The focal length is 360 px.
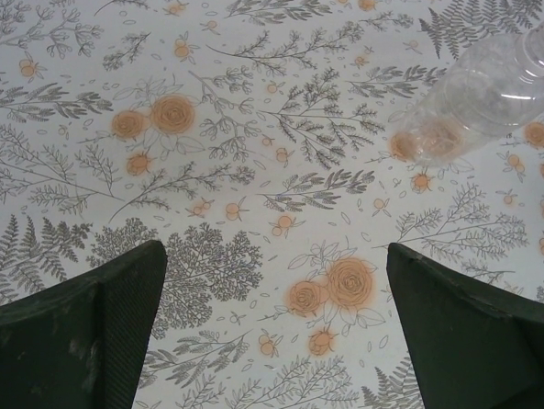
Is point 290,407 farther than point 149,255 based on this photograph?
Yes

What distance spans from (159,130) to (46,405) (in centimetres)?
28.0

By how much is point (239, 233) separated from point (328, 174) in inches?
3.91

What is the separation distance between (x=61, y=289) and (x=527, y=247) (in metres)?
0.389

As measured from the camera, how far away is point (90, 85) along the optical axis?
329 mm

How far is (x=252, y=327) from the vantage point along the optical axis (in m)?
0.301

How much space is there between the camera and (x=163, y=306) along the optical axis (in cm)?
29.7

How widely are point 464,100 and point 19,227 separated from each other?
362mm

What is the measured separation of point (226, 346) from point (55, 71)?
0.292 m

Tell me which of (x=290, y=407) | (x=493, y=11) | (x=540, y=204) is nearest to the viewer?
(x=290, y=407)

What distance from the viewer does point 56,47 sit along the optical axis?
0.334 metres

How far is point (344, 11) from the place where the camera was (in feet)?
1.227

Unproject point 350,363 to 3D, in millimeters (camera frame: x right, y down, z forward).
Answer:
(67, 135, 303)

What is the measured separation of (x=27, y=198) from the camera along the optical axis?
0.995ft

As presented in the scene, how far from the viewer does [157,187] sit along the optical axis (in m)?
0.316

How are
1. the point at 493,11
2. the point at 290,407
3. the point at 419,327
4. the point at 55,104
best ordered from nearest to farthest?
1. the point at 419,327
2. the point at 290,407
3. the point at 55,104
4. the point at 493,11

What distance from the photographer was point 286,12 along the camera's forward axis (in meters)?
0.367

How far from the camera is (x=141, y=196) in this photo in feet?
1.029

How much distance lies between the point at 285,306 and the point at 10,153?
27.3 cm

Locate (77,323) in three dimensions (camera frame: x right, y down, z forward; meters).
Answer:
(-0.047, 0.029, 0.087)

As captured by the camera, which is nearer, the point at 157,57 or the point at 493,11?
the point at 157,57

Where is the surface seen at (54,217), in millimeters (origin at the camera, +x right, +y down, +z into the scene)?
(-185, 11, 303)
